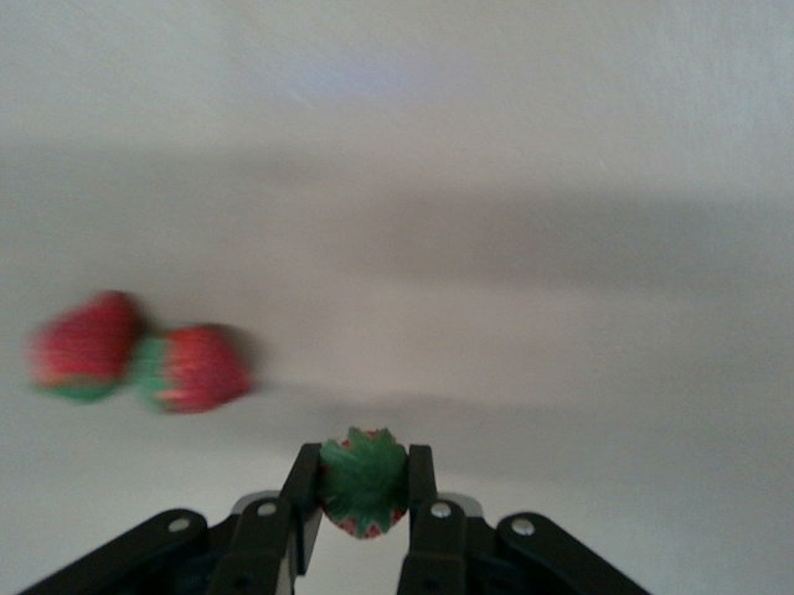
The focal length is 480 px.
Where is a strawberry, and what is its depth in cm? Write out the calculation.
Pixel: (81, 352)
Edge pixels: (66, 313), (111, 390)
Size in pixels = sqrt((111 - 66)**2 + (390 - 313)**2) = 89 px
Actual size ~ 3.1 cm
Distance from the camera = focal length * actual size / size in pixels = 480 * 3.1 / 89 = 16.7 cm
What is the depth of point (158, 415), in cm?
19.6
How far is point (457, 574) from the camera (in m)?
0.088
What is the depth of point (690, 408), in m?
0.185
